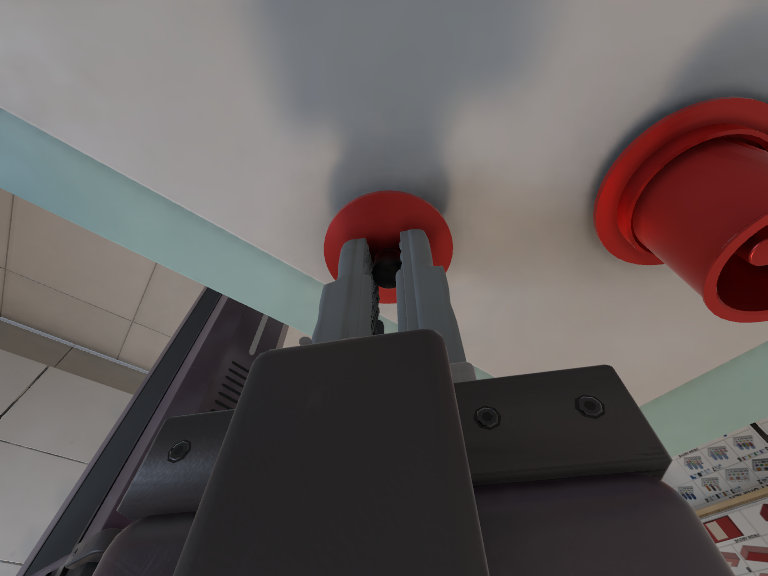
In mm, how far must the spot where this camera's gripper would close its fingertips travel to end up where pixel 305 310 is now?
97

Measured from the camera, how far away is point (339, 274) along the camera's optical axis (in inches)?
5.22

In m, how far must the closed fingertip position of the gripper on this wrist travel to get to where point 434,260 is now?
0.021

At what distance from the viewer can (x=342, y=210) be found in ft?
0.492

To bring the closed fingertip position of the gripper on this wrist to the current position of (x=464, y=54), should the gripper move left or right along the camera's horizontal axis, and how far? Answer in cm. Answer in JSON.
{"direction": "right", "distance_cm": 2.9}

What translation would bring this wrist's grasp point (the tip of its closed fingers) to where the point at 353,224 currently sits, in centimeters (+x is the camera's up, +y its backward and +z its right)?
(1.5, 0.6, -1.5)

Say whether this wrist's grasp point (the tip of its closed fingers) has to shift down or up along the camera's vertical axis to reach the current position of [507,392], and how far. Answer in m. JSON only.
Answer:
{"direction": "down", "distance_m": 0.031}

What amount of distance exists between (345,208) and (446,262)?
0.052m

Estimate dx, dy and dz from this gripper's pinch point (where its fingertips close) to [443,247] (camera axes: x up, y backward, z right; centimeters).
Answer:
(0.6, -0.2, 2.4)

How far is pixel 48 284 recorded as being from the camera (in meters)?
1.249

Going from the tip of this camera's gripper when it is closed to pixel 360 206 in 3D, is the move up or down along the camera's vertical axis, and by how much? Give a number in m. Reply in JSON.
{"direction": "up", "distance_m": 0.022}

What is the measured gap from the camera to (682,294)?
8.31 inches

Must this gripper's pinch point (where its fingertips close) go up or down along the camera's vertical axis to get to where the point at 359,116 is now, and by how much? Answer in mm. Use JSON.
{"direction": "up", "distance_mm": 61}

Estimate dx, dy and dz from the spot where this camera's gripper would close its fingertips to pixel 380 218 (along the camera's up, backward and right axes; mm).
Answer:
(17, 9, -4)

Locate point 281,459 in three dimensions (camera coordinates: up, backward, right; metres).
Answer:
(-0.020, -0.043, -0.012)

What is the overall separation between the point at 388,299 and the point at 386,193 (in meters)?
0.054

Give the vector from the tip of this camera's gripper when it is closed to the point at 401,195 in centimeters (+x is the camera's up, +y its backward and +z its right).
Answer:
(2.6, 1.2, 0.5)

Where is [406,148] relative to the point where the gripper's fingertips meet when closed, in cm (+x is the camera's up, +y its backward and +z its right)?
(5.1, -0.3, 0.8)

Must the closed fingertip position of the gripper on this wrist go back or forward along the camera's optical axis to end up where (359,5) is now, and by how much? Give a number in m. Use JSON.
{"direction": "back", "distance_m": 0.027}

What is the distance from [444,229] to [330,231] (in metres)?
0.049
